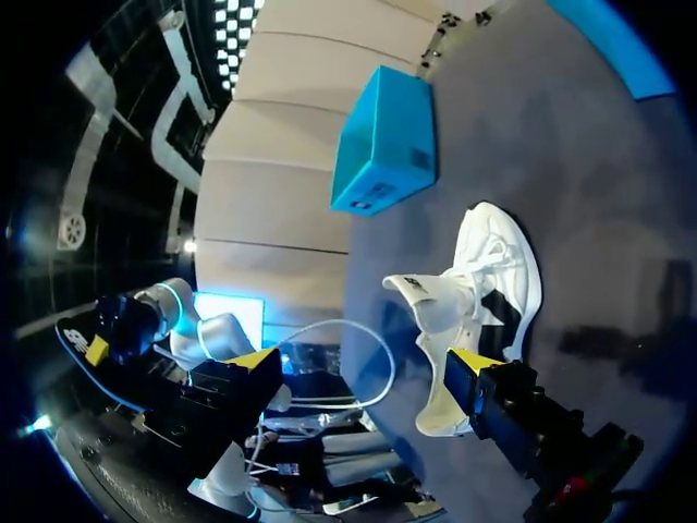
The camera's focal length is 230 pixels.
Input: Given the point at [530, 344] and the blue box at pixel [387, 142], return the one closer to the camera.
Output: the point at [530, 344]
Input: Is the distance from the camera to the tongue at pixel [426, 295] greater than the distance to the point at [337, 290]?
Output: no
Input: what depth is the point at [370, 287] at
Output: ~0.71 metres
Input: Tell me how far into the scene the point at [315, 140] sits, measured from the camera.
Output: ~1.73 metres
